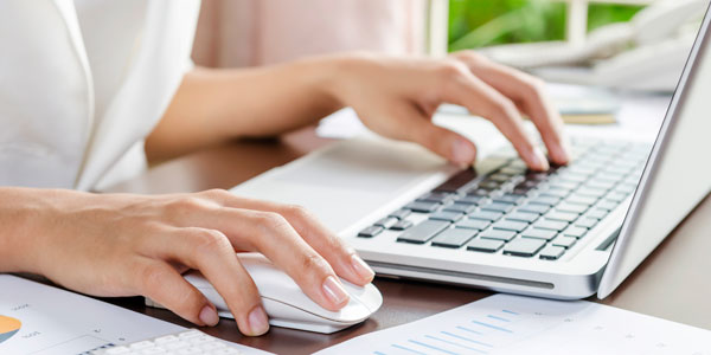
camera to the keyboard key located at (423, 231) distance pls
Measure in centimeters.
Approximately 74.7 centimeters.
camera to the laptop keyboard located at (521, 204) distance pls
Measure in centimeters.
Approximately 81.0 centimeters.
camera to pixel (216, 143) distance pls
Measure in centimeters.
Approximately 108.3 centimeters.
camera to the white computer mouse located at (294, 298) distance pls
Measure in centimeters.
Approximately 66.6 centimeters.
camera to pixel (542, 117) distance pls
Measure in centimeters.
Approximately 94.0 centimeters.
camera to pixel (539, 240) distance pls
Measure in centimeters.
Approximately 73.3 centimeters.
